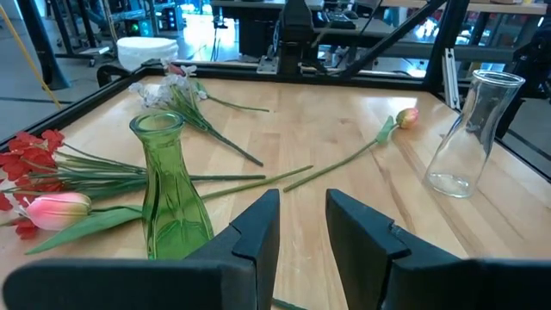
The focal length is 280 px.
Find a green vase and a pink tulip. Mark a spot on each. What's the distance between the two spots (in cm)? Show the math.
Green vase: pixel (168, 189), depth ≈ 20.9 cm
Pink tulip: pixel (55, 209), depth ≈ 24.5 cm
Difference in the image plane ≈ 11.7 cm
Depth difference = 24.5 - 20.9 = 3.6 cm
Distance = sqrt(difference in the image plane^2 + depth difference^2) = sqrt(11.7^2 + 3.6^2) = 12.2 cm
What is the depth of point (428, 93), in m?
0.709
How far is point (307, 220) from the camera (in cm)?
29.5
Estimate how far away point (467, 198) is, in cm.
34.2
